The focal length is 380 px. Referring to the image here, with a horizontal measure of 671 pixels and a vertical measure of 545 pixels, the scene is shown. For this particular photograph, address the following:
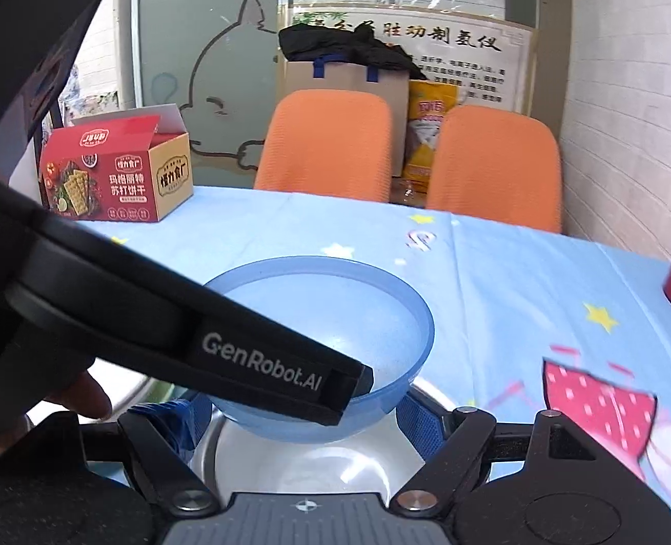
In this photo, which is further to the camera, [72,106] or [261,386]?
[72,106]

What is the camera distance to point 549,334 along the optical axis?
32.5 centimetres

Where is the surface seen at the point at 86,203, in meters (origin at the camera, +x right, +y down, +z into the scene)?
(-0.378, -0.113, 0.493)

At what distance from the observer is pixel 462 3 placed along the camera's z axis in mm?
1074

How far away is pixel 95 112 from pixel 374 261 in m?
2.00

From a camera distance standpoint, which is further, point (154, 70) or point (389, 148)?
point (154, 70)

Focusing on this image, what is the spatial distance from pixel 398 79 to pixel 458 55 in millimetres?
294

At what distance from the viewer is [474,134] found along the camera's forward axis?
919mm

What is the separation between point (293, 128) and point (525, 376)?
2.936 ft

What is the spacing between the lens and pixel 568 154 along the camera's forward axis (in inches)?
44.39

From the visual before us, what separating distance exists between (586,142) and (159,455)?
132.3 cm

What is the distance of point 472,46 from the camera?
115.2 cm

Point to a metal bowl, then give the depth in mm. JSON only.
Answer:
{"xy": [303, 455], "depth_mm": 208}

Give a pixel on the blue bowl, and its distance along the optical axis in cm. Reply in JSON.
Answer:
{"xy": [349, 322], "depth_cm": 16.3}

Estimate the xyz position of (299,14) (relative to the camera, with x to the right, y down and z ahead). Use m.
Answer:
(-0.119, -0.999, 1.231)

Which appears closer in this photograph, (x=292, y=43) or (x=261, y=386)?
(x=261, y=386)

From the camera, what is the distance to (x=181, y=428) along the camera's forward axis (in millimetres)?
94

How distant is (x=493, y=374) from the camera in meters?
0.28

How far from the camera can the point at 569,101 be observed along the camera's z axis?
3.603 ft
